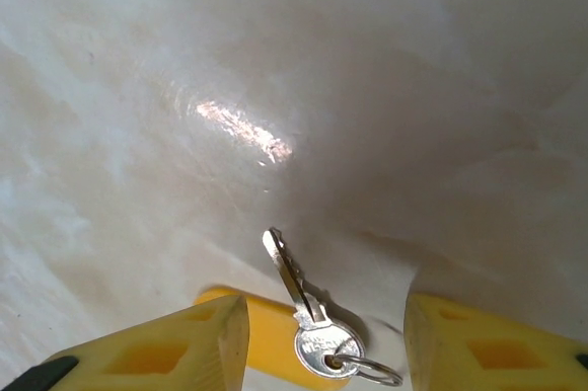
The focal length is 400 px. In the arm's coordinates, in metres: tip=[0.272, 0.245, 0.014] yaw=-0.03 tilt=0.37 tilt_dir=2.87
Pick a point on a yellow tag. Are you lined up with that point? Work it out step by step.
Yellow tag: pixel (266, 335)
Where the gripper would land: (335, 297)
Offset right in the image ≈ -0.020 m
Offset up in the image ≈ -0.017 m
Image right, in the arm's axes = (cos(yaw), sin(yaw)) = (cos(-0.03), sin(-0.03)) = (1.000, -0.030)
Image up, in the arm's axes = (-sin(yaw), cos(yaw)) = (0.030, 1.000)
Move = offset right × image right + offset up × image up = -0.020 × (1.000, -0.030) + (-0.017) × (0.030, 1.000) = (-0.021, -0.016) m
Target = tip + move = (0.272, 0.245) + (-0.021, -0.016) = (0.251, 0.229) m
Distance to move = √((-0.021)² + (-0.016)²) = 0.026 m
Lined up (within 0.02 m)? 0.026 ≥ 0.02, so no
